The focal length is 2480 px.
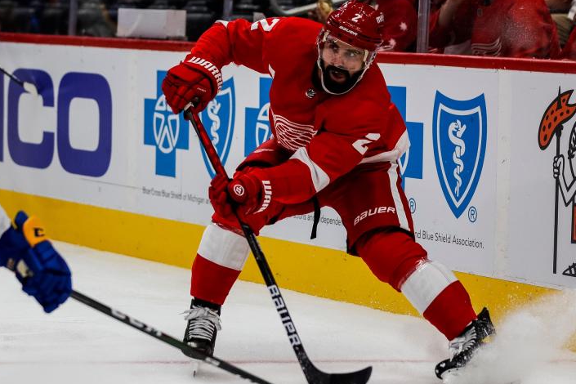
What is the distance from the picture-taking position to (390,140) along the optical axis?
7.34 metres

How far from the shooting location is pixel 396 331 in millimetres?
8651

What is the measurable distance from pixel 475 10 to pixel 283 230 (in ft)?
4.86

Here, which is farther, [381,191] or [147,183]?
[147,183]

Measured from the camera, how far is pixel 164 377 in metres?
7.15

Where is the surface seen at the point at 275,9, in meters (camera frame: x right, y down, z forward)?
(-0.05, -0.78, 10.58)

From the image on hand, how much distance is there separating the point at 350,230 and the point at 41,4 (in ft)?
18.7

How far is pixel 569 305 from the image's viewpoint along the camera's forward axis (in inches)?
317

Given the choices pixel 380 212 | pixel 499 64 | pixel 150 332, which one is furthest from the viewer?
pixel 499 64

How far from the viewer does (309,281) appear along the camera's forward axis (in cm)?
995

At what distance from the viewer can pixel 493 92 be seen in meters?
8.60

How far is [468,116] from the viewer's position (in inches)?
345

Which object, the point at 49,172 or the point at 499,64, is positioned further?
the point at 49,172

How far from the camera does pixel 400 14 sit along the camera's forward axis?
379 inches

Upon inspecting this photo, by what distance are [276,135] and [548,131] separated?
3.73 feet

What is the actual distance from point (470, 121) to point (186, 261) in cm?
252

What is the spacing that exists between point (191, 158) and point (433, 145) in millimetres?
2068

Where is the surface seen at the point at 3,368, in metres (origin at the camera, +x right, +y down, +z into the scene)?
(-0.83, 0.52, 7.21)

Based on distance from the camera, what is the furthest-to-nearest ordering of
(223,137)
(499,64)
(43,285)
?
(223,137) > (499,64) > (43,285)

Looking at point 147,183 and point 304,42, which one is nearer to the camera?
point 304,42

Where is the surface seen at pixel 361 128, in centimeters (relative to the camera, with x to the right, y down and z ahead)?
(20, -17, 683)

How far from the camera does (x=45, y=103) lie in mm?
12300

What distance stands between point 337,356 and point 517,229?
876mm
